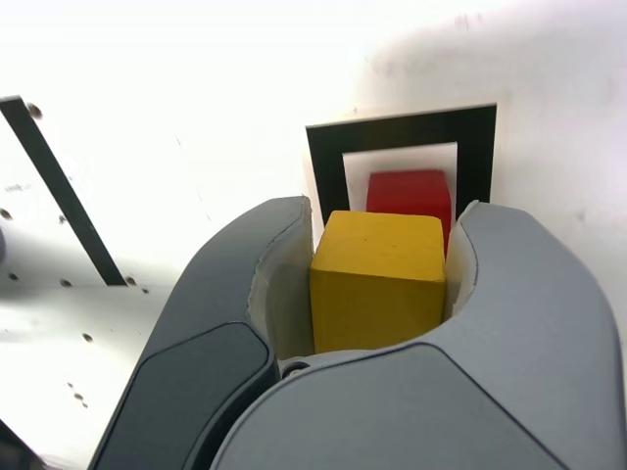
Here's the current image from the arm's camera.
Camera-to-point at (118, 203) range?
About 262 mm.
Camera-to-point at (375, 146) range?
About 210 mm.
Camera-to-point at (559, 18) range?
About 165 mm.
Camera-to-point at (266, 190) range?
About 237 mm.
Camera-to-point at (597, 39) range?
About 167 mm.
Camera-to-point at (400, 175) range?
About 210 mm.
